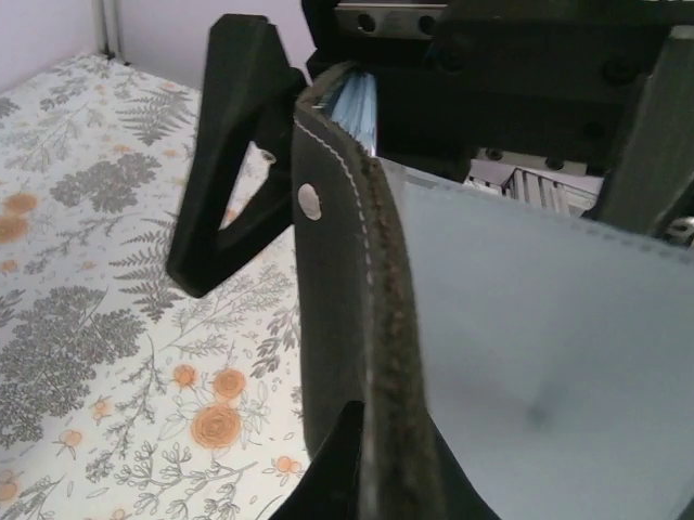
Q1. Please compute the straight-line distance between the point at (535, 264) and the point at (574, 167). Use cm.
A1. 8

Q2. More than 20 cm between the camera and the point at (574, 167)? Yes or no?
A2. No

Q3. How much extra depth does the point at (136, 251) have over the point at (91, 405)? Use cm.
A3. 12

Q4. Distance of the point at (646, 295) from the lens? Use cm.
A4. 8

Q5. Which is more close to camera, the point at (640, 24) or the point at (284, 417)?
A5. point at (640, 24)

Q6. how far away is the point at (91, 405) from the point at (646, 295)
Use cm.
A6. 42

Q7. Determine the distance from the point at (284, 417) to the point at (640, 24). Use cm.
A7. 39

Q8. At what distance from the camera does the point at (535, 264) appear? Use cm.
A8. 8

